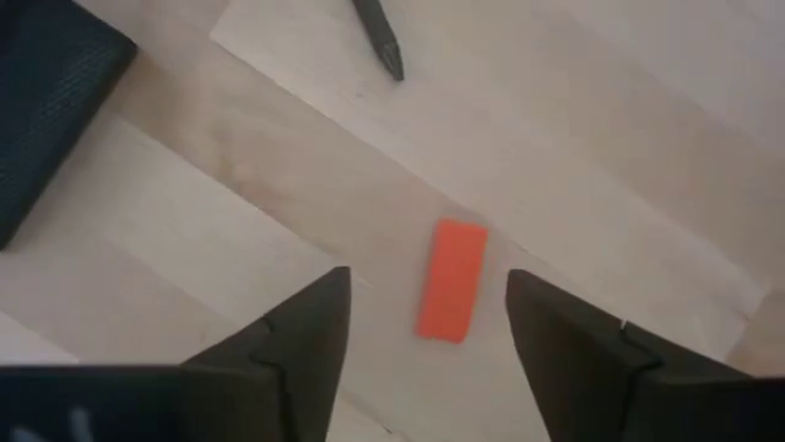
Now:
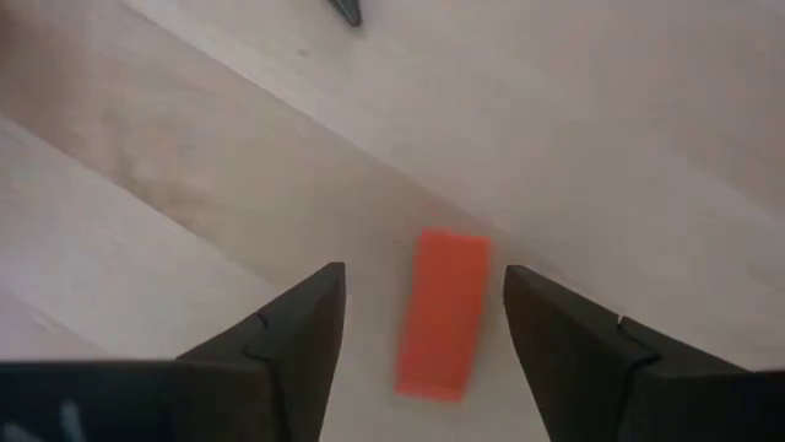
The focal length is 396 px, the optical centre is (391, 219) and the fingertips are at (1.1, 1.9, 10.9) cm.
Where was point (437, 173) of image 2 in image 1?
[450, 181]
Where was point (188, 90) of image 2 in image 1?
[275, 115]
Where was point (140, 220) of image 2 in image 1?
[235, 207]
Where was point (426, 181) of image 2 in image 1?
[442, 186]
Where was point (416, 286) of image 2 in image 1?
[434, 259]
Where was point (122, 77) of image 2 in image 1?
[224, 102]
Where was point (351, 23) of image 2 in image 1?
[395, 79]
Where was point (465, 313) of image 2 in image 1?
[468, 281]
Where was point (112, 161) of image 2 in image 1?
[216, 163]
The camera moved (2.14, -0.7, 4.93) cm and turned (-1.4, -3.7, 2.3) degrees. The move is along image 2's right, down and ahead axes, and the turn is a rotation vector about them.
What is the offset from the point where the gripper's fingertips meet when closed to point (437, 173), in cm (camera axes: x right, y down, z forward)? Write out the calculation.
Match in image 1: (450, 181)
Lens distortion: small
Without the rotation = (450, 181) rotated by (1.4, 3.7, -2.3) degrees = (475, 168)
Parallax in x = 475 − 437 = 38 px
Pixels from centre = 475 − 391 = 84 px
Depth = (focal length × move right − pixels from centre × move ahead) ÷ parallax = (396 × 2.14 − 84 × 4.93) ÷ 38 = (847.44 − 414.12) ÷ 38 = 433.32 ÷ 38 = 11.4 cm
Right of the camera = (x − centre x) × depth ÷ focal length = (437 − 391) × 11.4 ÷ 396 = 1.3 cm
Down from the camera = (y − centre y) × depth ÷ focal length = (173 − 219) × 11.4 ÷ 396 = -1.3 cm
Offset = (right, down, depth) − fingertips = (1.3, -1.3, 11.4) − (1.1, 1.9, 10.9) = (0.2, -3.2, 0.5) cm
Between the fingers? no
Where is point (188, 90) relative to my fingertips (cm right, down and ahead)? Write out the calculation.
Match in image 1: (275, 115)
Lens distortion: small
Without the rotation = (275, 115) rotated by (1.4, 3.7, -2.3) degrees = (297, 111)
Parallax in x = 297 − 188 = 109 px
Pixels from centre = 297 − 391 = -94 px
Depth = (focal length × move right − pixels from centre × move ahead) ÷ parallax = (396 × 2.14 − (-94) × 4.93) ÷ 109 = (847.44 − (-463.42)) ÷ 109 = 1310.86 ÷ 109 = 12.0 cm
Right of the camera = (x − centre x) × depth ÷ focal length = (188 − 391) × 12.0 ÷ 396 = -6.2 cm
Down from the camera = (y − centre y) × depth ÷ focal length = (90 − 219) × 12.0 ÷ 396 = -3.9 cm
Offset = (right, down, depth) − fingertips = (-6.2, -3.9, 12.0) − (1.1, 1.9, 10.9) = (-7.3, -5.8, 1.1) cm
Between the fingers? no
